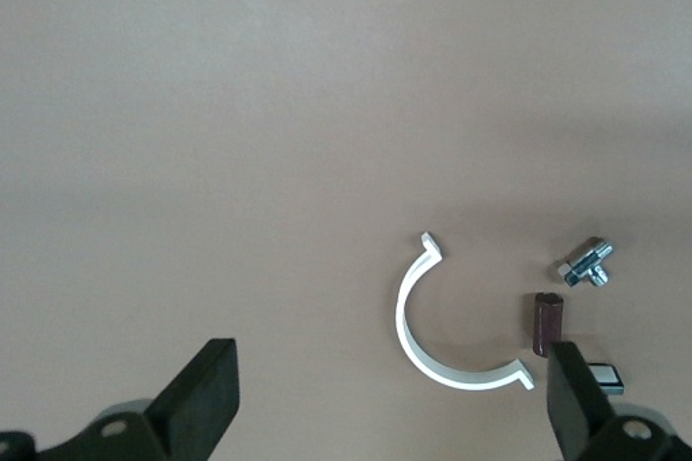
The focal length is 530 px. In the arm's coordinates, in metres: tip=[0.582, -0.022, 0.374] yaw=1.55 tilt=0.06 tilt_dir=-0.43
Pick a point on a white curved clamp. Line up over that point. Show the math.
White curved clamp: pixel (453, 377)
Spot straight below the gripper: (424, 180)
Gap right in the image ≈ 0.026 m
Gap up in the image ≈ -0.213 m
Image right, in the arm's axes = (cos(yaw), sin(yaw)) = (cos(1.55), sin(1.55)) = (0.021, 1.000)
Image up, in the arm's axes = (-sin(yaw), cos(yaw)) = (-1.000, 0.021)
Move = gap right · image right + gap up · image up = 0.026 · (0.021, 1.000) + (-0.213) · (-1.000, 0.021) = (0.214, 0.022) m
New position = tip + move = (0.582, -0.022) + (0.214, 0.022) = (0.796, 0.000) m
Distance to move = √(0.214² + 0.022²) = 0.215 m
Lined up already (within 0.02 m)? 0.215 ≥ 0.02, so no
